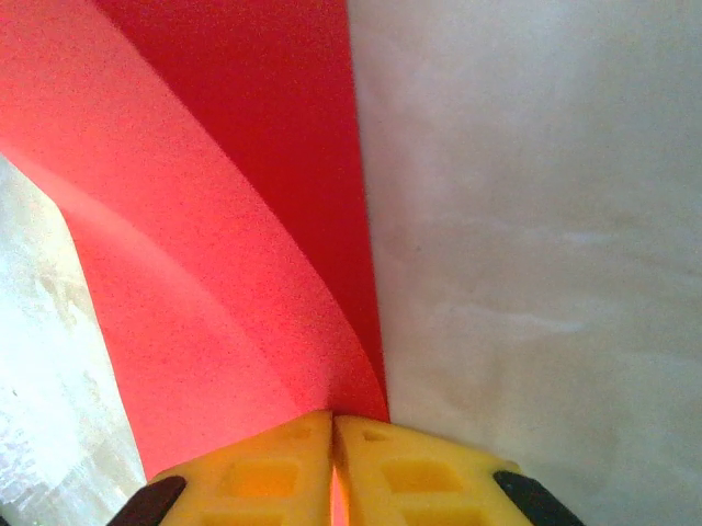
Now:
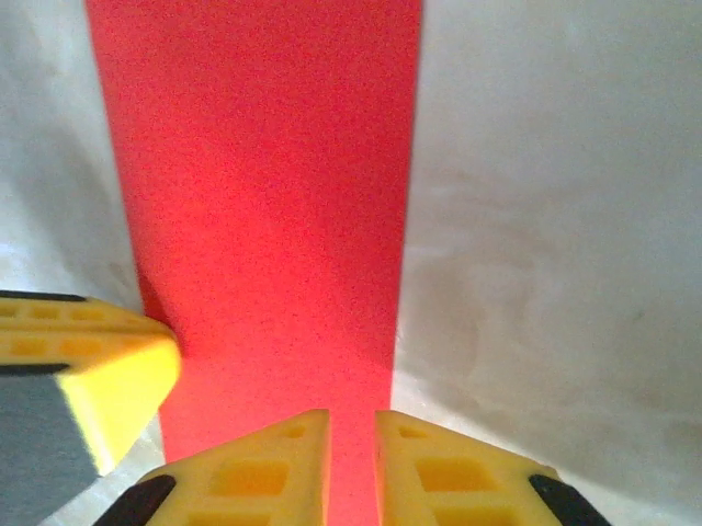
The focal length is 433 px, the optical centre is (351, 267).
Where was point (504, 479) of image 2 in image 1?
on the gripper
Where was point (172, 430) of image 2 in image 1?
hidden
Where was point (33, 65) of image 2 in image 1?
out of view
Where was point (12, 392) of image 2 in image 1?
out of view
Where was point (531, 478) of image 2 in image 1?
on the gripper
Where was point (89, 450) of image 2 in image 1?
out of view
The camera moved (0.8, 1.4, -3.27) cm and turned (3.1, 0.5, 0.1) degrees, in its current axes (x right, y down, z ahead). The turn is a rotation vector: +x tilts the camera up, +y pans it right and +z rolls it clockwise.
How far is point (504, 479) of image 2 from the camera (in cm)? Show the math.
Match in image 1: it moves with the camera, so can't triangulate
Depth by eye: about 6.2 cm
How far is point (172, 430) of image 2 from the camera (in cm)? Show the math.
Match in image 1: hidden, so can't triangulate
Depth by eye: about 17.3 cm
